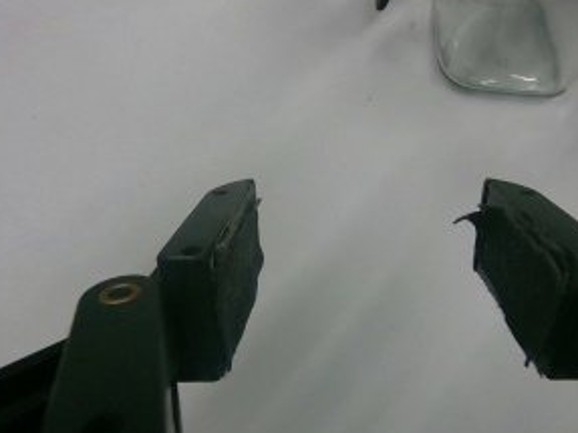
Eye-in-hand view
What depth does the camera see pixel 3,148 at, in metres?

approx. 0.19 m

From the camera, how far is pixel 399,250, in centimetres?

approx. 18 cm

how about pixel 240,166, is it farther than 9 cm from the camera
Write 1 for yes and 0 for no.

1

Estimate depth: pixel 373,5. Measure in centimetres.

approx. 24 cm

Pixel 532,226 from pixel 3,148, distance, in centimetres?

approx. 20 cm

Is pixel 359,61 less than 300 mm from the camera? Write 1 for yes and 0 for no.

1

